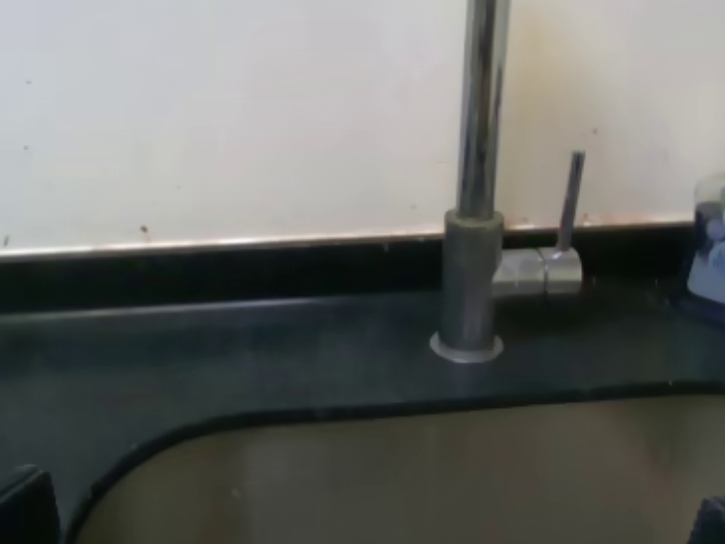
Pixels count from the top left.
Prompt: Which is nearer in depth, the tap at (484, 144) or the spot at pixel (405, 272)?
Response: tap at (484, 144)

Prompt: Looking at this photo, is the spot at pixel (24, 493) or the spot at pixel (407, 391) farther from where the picture was taken?
Response: spot at pixel (407, 391)

Prompt: More than 30 cm between the camera and the spot at pixel (620, 208)? (Y/N)
Response: Y.

Prompt: Tell me how far it is between the tap at (484, 144) and the spot at pixel (620, 208). Answer in centimetres. A rough figure will do. Leave out the unit.
Response: 18

Prompt: please estimate depth for the spot at pixel (451, 475)
Answer in centimetres. A rough figure will do. Leave out the unit.
Response: 38

Prompt: Is the spot at pixel (152, 4) less than 18 cm from the camera? (Y/N)
Response: N.

